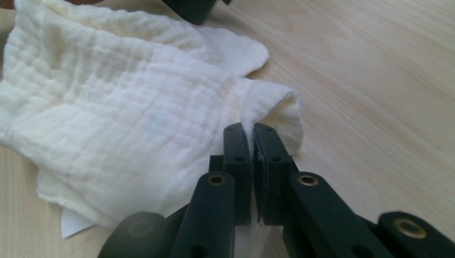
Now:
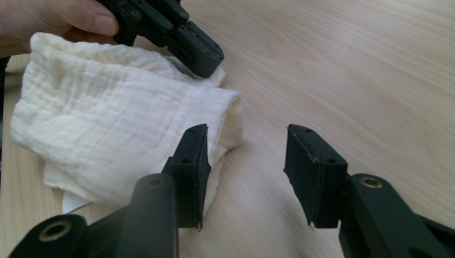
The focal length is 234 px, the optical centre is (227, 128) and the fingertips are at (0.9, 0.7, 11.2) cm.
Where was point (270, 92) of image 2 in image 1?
[287, 76]
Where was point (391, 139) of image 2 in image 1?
[447, 144]
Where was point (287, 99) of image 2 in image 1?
[307, 85]
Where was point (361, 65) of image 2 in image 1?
[403, 45]
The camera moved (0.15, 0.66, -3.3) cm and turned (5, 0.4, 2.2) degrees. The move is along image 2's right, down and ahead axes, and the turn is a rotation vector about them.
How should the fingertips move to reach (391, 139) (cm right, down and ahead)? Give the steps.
Same point in image 1: (447, 144)
Lens distortion: small
With the camera's turn undone = (447, 144) rotated by (-5, -0.4, -2.2) degrees = (447, 156)
Parallax in x = 447 − 391 = 56 px
Pixels from centre = 447 − 227 = 220 px
Depth = (focal length × move right − pixels from centre × move ahead) ÷ parallax = (234 × 0.15 − 220 × (-3.3)) ÷ 56 = (35.1 − (-726)) ÷ 56 = 761.1 ÷ 56 = 13.6 cm
Right of the camera ≈ 9.7 cm
Down from the camera ≈ 0.6 cm
From the fingertips = (right, down, depth) − fingertips = (9.7, 0.6, 13.6) − (0.9, 0.7, 11.2) = (8.8, -0.1, 2.4) cm
Between the fingers? no
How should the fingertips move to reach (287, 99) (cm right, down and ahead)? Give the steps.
Same point in image 1: (307, 85)
Lens distortion: small
With the camera's turn undone = (307, 85) rotated by (-5, -0.4, -2.2) degrees = (303, 103)
Parallax in x = 303 − 287 = 16 px
Pixels from centre = 303 − 227 = 76 px
Depth = (focal length × move right − pixels from centre × move ahead) ÷ parallax = (234 × 0.15 − 76 × (-3.3)) ÷ 16 = (35.1 − (-250.8)) ÷ 16 = 285.9 ÷ 16 = 17.9 cm
Right of the camera = (x − centre x) × depth ÷ focal length = (287 − 227) × 17.9 ÷ 234 = 4.6 cm
Down from the camera = (y − centre y) × depth ÷ focal length = (99 − 128) × 17.9 ÷ 234 = -2.2 cm
From the fingertips = (right, down, depth) − fingertips = (4.6, -2.2, 17.9) − (0.9, 0.7, 11.2) = (3.7, -2.9, 6.7) cm
Between the fingers? no
